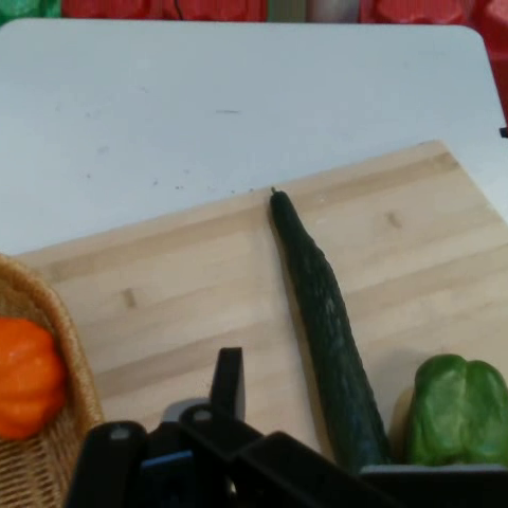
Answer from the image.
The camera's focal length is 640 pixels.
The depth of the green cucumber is 16.8 in.
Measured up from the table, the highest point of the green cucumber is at 1.9 in.
